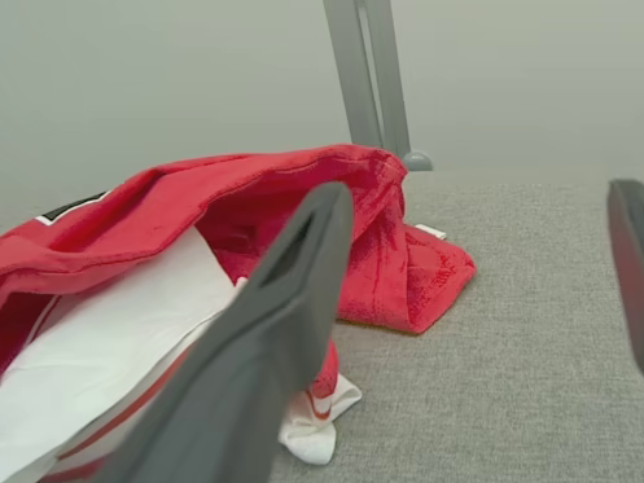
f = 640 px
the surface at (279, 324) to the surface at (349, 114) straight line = 29.5 inches
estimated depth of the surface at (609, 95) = 27.4 inches
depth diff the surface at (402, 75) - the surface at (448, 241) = 15.9 inches
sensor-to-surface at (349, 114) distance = 32.0 inches
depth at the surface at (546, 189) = 17.0 inches
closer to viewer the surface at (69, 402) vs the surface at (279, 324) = the surface at (279, 324)
